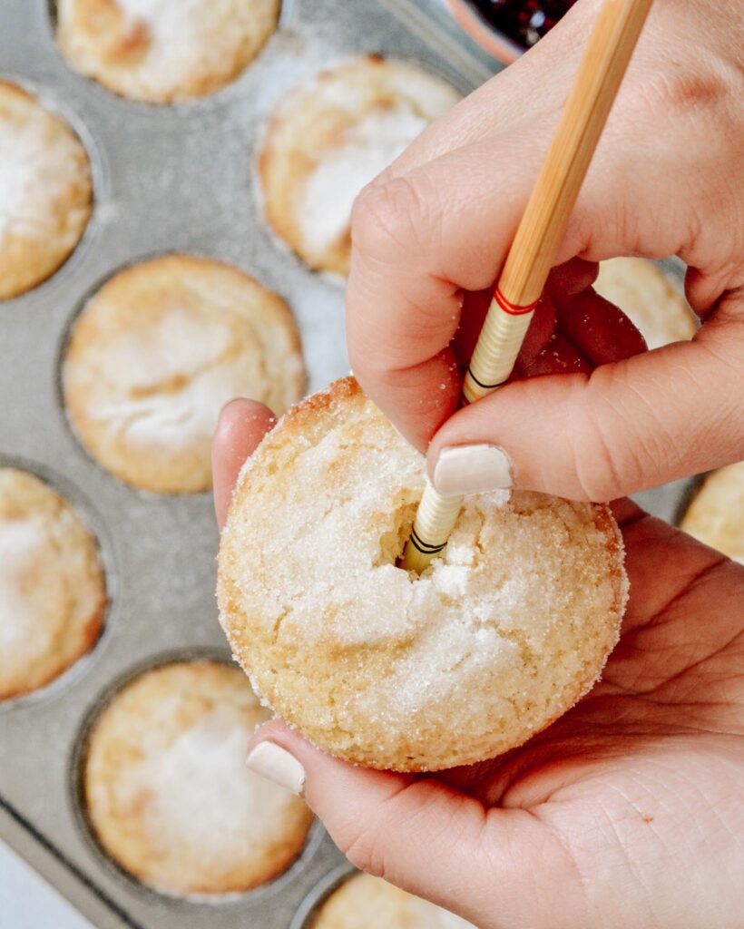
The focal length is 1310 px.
Does the spot at column 494, row 524 or the muffin tin cup at pixel column 110, row 861 sit farther from the camera?
muffin tin cup at pixel column 110, row 861
Estimate how far from the lens the sugar-coated muffin at pixel column 396, row 620 is. I need it in inches. Digits only.
9.0
Who's farther from the camera here, the spot at column 544, row 708 or the spot at column 380, row 246?
spot at column 544, row 708
Estimate the true distance between the spot at column 380, row 246 and the muffin tin cup at pixel column 110, row 861. I need it in inches. Digits only.
8.1
Where along the depth axis is the spot at column 619, row 688, counting from the camera? I need it in inches. Digits only.
11.2
distance from the spot at column 619, row 688 to the sugar-coated muffin at pixel column 396, row 620? I need it in inches. Digits only.
3.1
what's the real distance the spot at column 494, row 524 to the spot at column 544, row 708
I need it in inches. Digits only.
1.4
